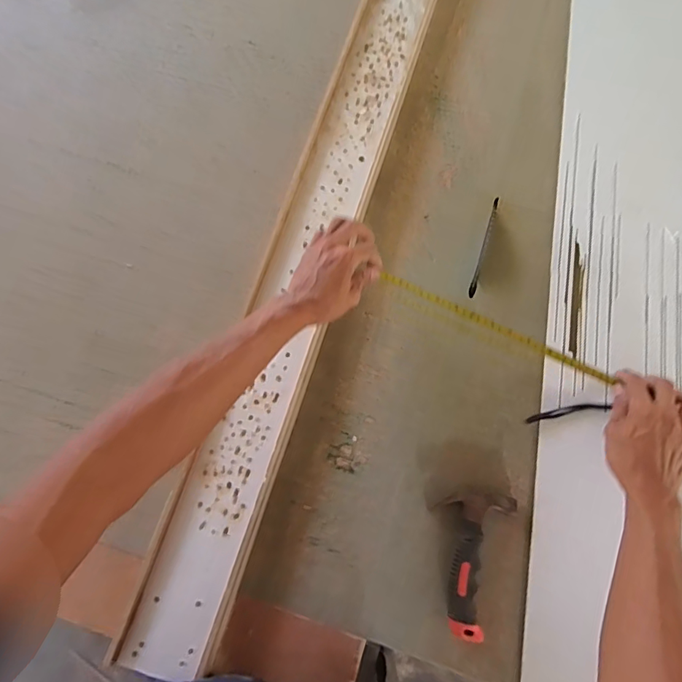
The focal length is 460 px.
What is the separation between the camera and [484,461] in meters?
0.593

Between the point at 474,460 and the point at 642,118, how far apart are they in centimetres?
56.3

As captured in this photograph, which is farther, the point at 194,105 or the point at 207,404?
the point at 194,105

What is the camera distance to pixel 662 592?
406 mm

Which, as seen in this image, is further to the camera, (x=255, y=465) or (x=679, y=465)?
(x=255, y=465)

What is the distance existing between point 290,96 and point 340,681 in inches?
31.31

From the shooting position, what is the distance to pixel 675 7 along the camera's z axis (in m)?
0.666

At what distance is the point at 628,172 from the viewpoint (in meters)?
0.621

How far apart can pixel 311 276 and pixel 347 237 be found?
68 millimetres

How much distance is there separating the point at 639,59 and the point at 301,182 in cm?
56.8

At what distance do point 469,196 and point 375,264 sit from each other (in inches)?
8.21

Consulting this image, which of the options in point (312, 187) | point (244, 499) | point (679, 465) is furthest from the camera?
point (312, 187)

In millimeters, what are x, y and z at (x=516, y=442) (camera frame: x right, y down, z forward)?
(225, 127, 586)

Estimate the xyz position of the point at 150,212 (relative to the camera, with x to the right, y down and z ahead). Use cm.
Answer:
(-28.6, -19.7, 69.5)

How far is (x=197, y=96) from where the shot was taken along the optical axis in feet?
2.373

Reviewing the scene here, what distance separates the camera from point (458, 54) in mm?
685

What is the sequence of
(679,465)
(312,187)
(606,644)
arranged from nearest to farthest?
(606,644), (679,465), (312,187)

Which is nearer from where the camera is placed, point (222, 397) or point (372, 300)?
point (222, 397)

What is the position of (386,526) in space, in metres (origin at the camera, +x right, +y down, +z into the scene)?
(0.058, 0.227, 0.590)

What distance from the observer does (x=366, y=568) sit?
583mm

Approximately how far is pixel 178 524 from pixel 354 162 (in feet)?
1.761

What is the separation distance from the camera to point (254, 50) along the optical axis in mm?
724

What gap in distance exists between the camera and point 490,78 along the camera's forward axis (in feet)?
2.219
